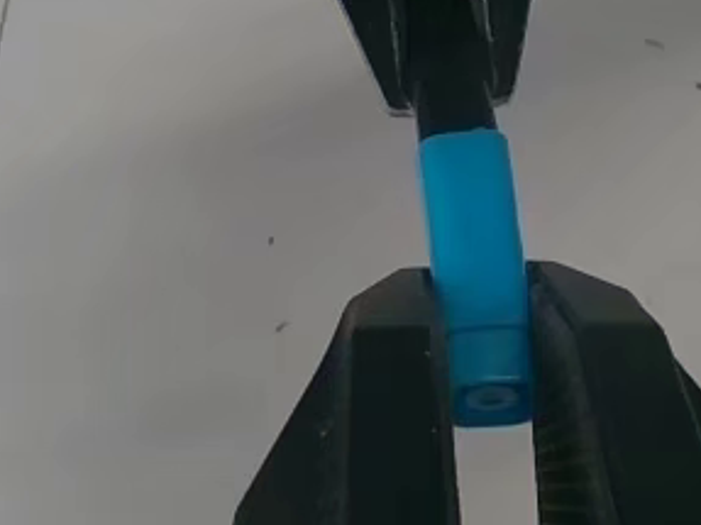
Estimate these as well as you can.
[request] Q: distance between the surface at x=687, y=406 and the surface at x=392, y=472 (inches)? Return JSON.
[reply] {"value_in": 0.9}
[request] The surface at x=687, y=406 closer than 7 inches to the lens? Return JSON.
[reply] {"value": true}
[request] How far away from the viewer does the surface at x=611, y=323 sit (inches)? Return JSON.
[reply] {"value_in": 3.2}
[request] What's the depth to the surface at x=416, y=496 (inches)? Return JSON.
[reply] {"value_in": 2.6}
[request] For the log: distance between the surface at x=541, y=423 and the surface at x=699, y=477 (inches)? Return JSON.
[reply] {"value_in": 0.9}
